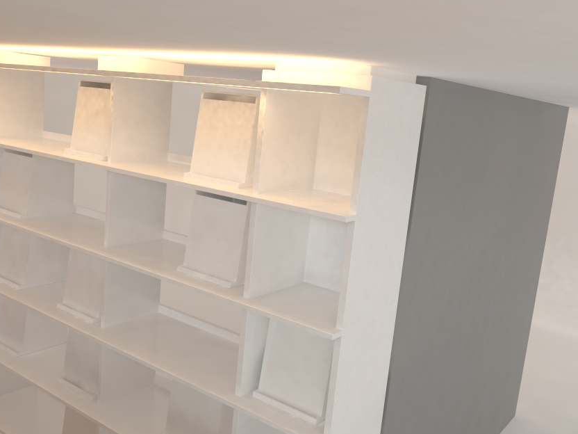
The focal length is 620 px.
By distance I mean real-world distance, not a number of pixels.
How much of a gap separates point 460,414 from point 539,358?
2193 millimetres

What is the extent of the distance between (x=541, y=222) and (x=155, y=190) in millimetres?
2100

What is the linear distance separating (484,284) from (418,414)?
696 mm

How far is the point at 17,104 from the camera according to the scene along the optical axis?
9.50 ft

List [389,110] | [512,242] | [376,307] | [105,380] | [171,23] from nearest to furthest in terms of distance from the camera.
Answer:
[171,23] < [389,110] < [376,307] < [105,380] < [512,242]

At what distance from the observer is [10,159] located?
110 inches

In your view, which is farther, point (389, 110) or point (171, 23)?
point (389, 110)

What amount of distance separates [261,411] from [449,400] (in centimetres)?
108

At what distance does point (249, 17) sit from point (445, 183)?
140 cm

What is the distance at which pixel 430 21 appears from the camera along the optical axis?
787 millimetres

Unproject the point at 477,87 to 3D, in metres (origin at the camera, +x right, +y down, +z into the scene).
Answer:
(0.67, -0.46, 2.22)

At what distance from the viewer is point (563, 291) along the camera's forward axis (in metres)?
5.32

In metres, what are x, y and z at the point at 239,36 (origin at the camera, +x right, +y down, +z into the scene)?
(-0.10, -0.35, 1.18)

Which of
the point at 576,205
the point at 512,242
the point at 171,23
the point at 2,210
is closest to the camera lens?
the point at 171,23

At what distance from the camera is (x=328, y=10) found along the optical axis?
764mm

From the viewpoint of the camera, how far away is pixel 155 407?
8.20 ft

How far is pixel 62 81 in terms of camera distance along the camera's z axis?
5.48m

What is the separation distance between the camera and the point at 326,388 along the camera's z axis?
186 centimetres

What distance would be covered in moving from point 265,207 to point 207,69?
118cm

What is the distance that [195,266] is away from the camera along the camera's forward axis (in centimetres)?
212

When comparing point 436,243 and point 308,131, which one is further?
point 436,243

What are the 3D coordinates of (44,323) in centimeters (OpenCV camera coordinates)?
(-117, 51, 291)

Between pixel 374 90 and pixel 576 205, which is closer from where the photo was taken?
pixel 374 90
